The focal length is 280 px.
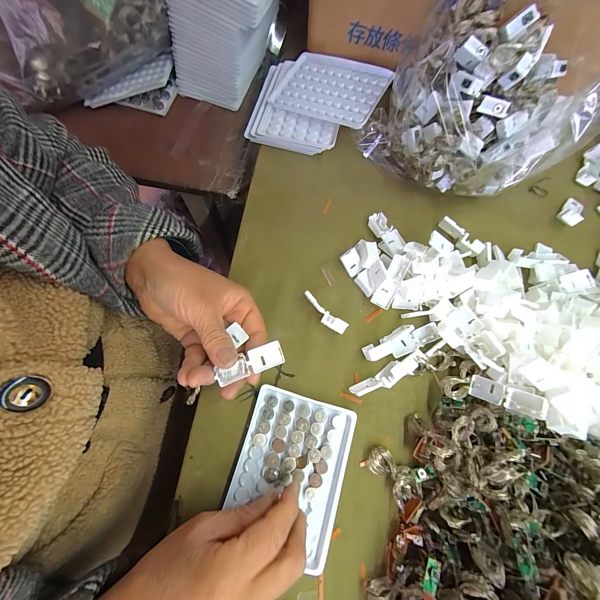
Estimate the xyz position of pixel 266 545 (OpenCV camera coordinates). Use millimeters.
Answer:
(-21, 156, 176)

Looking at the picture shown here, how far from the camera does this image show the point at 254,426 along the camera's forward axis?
25.9 centimetres

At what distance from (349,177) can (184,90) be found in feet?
0.954

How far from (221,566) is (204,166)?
0.414m

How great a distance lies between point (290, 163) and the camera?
1.137 feet

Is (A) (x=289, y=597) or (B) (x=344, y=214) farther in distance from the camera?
(B) (x=344, y=214)

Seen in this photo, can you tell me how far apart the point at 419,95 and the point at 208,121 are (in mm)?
289

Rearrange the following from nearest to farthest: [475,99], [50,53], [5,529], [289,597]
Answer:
[5,529], [289,597], [475,99], [50,53]

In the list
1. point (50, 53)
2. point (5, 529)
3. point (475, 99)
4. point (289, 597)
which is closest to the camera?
point (5, 529)

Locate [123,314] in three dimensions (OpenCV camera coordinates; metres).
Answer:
(-0.198, 0.017, 0.310)

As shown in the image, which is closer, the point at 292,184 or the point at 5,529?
the point at 5,529

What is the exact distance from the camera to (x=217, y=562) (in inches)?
6.42

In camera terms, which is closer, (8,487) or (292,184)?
(8,487)

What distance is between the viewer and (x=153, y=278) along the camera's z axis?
0.225 m

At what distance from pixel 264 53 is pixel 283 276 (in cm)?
36.4

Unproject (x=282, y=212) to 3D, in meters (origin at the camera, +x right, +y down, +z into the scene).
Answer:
(-0.021, -0.104, 0.328)

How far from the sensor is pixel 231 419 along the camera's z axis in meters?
0.260

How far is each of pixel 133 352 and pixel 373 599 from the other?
31.3 centimetres

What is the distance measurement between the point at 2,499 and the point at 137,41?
45.8cm

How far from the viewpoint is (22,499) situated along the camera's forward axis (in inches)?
6.00

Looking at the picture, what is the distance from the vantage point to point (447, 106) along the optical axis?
0.292 metres

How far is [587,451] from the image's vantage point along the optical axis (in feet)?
0.735

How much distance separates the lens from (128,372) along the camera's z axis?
29.3 centimetres
